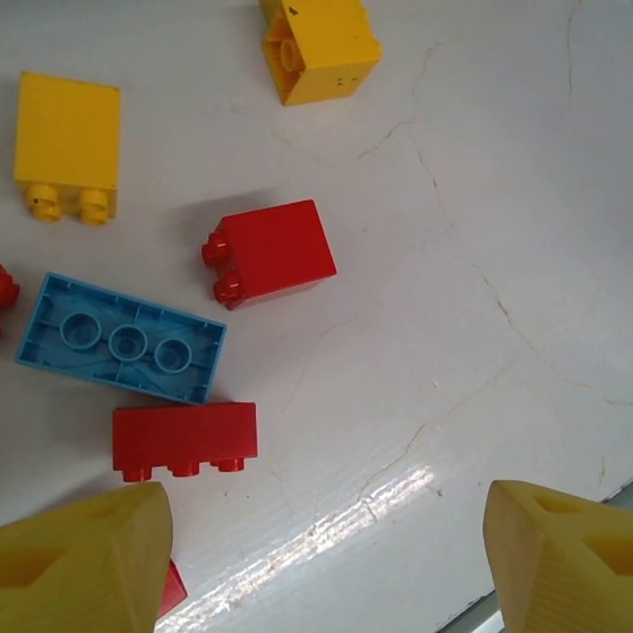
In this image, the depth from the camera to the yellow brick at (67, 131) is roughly 17 cm.
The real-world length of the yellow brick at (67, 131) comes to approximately 5 cm.
